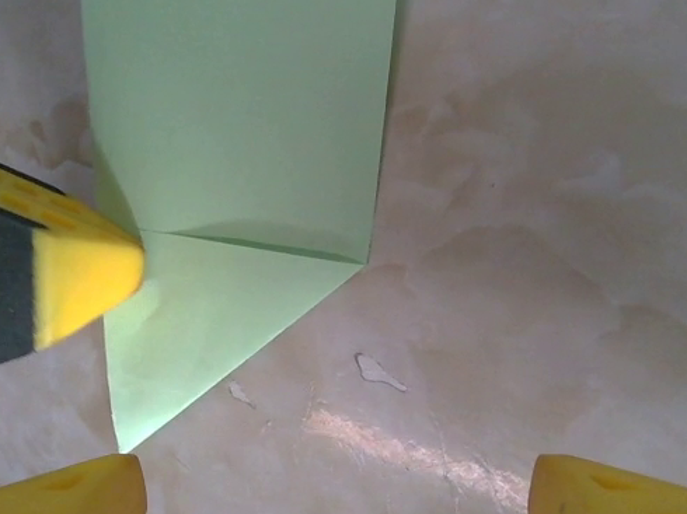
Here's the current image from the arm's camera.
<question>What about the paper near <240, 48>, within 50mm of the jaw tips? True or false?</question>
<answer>false</answer>
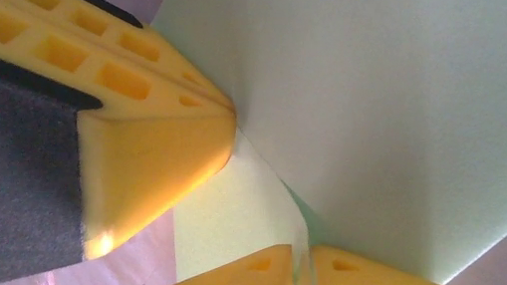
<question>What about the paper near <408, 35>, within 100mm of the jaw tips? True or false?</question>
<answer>true</answer>
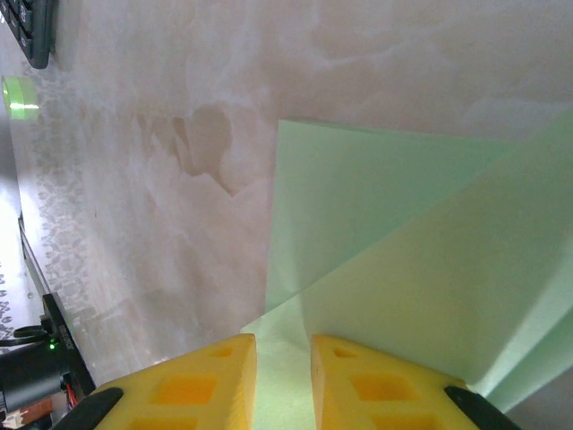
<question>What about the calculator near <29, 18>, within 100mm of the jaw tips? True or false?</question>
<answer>false</answer>
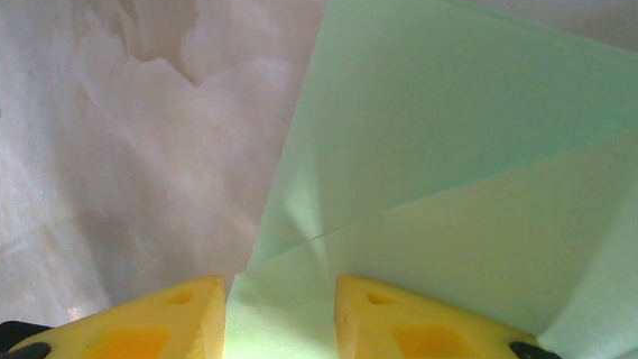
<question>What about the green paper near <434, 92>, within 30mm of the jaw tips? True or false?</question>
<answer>false</answer>
